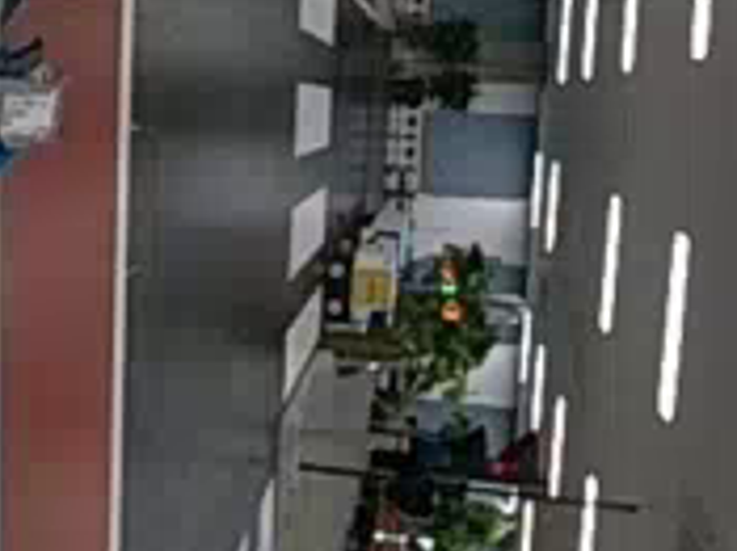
Is the spot at pixel (317, 103) or the spot at pixel (77, 443) the nearer one?
[a] the spot at pixel (317, 103) [b] the spot at pixel (77, 443)
Answer:
b
What's the depth to the spot at pixel (334, 229)?
[a] 9.13 m [b] 17.71 m
Answer:
a
how much further back is the spot at pixel (153, 384) compared to the spot at pixel (73, 65)
[a] 1.06 m [b] 0.59 m
Answer:
a
At what distance from the camera does the spot at pixel (259, 182) appear?
[a] 2.61 m [b] 5.45 m
Answer:
b
Tell me how far it is between the spot at pixel (259, 182) and the spot at pixel (659, 237).
[a] 2.12 m [b] 1.36 m [c] 3.32 m [d] 0.87 m
Answer:
c
The spot at pixel (317, 103) to the spot at pixel (153, 384), how far?
[a] 2.89 m [b] 6.09 m [c] 4.19 m
Answer:
c
Need depth of the spot at pixel (659, 237) from the camera.
[a] 5.13 m [b] 10.07 m [c] 7.18 m [d] 3.66 m
Answer:
c
Next, the distance between the spot at pixel (73, 65) and the spot at pixel (77, 443).
[a] 6.74 m [b] 3.87 m [c] 2.22 m [d] 1.28 m
Answer:
d
